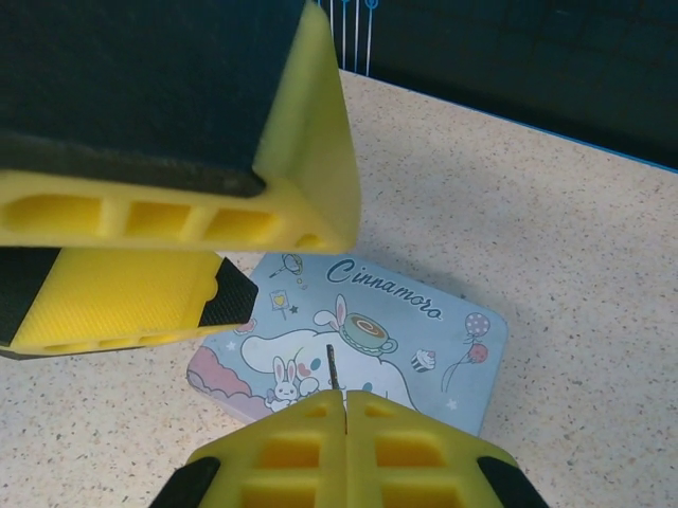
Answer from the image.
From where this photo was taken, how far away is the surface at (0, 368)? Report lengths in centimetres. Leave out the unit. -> 33.4
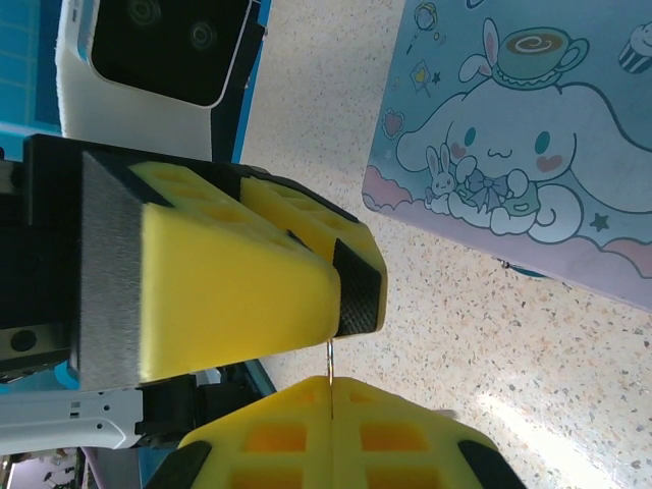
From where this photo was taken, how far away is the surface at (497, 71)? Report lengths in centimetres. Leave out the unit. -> 16.4
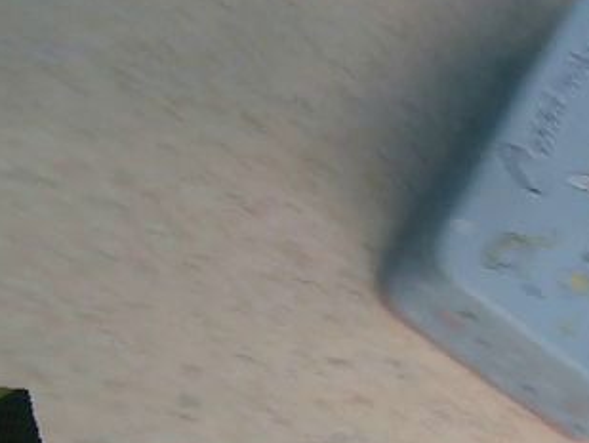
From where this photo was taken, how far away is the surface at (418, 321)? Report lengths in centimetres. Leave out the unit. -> 31.9
